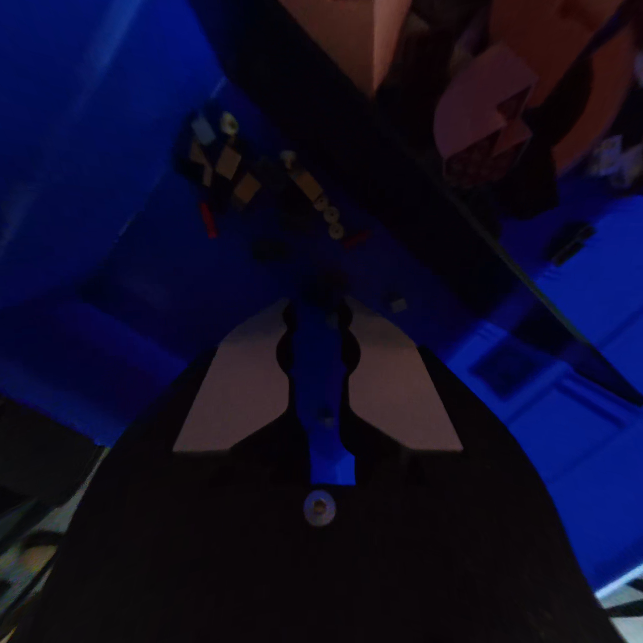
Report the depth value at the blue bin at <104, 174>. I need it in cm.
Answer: Approx. 10.0 centimetres.
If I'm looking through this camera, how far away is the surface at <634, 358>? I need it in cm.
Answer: Approx. 10.5 centimetres.
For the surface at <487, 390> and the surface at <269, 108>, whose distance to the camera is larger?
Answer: The surface at <487, 390>.
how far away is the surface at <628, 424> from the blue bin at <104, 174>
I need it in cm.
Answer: Approx. 21.0 centimetres.
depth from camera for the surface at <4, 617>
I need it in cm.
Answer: Approx. 112.8 centimetres.
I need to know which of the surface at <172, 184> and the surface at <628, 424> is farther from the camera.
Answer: The surface at <172, 184>.
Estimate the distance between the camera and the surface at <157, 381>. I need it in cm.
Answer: Approx. 13.7 centimetres.
